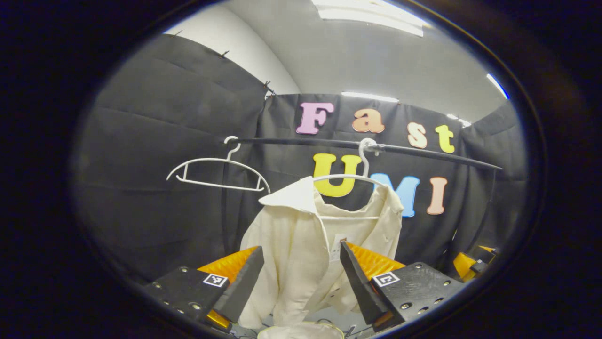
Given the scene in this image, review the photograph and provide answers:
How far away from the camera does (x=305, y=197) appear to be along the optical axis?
22.0cm

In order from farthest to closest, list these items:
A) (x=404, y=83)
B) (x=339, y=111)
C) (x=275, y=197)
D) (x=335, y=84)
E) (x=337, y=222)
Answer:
(x=335, y=84), (x=404, y=83), (x=339, y=111), (x=337, y=222), (x=275, y=197)

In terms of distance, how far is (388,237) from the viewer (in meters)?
0.286

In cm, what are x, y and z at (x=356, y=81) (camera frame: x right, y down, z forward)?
(102.1, -186.1, 209.1)

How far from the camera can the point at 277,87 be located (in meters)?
1.815

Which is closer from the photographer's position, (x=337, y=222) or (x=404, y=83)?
(x=337, y=222)

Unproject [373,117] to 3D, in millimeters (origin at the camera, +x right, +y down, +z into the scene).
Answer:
(617, -525, 1082)

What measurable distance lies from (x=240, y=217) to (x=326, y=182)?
84.4cm

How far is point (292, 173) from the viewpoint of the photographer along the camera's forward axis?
117.9cm

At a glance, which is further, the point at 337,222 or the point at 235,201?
the point at 235,201

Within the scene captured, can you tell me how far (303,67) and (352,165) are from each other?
88.70 inches

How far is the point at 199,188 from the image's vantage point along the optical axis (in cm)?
85.4

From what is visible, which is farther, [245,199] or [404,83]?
[404,83]

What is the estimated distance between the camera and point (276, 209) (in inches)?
8.64

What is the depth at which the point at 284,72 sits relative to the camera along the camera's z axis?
197.8cm

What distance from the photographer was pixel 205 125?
83.1 cm

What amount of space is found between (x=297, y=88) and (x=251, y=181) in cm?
260.8

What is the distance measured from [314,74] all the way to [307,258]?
9.750ft

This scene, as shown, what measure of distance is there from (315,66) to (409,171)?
2.383 metres

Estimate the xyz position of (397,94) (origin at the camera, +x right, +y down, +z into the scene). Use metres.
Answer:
(1.826, -1.645, 2.003)

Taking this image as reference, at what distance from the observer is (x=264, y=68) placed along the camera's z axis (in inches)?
55.09

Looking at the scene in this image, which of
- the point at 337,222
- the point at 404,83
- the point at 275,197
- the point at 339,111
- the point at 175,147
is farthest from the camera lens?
the point at 404,83

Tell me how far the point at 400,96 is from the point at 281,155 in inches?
103.69
